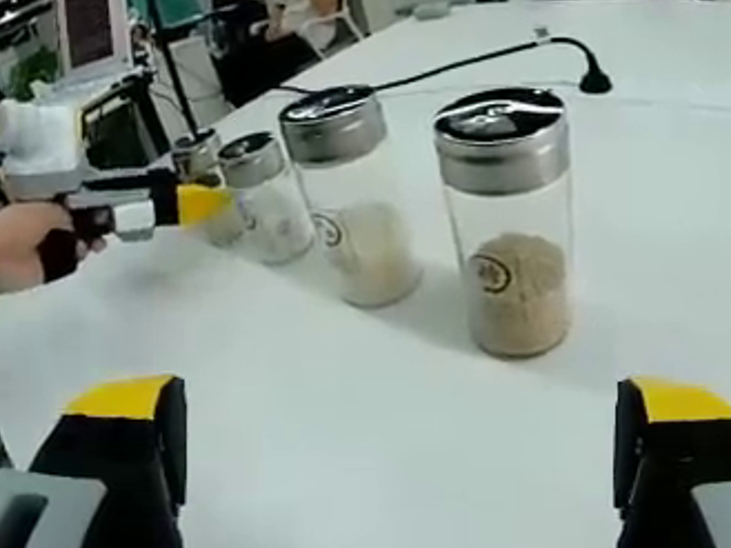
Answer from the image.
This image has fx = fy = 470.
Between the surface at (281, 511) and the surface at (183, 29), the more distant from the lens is the surface at (183, 29).
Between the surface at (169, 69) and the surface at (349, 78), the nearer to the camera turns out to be the surface at (349, 78).
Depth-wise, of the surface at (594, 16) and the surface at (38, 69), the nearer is the surface at (594, 16).
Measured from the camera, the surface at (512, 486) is 6.9 inches away.
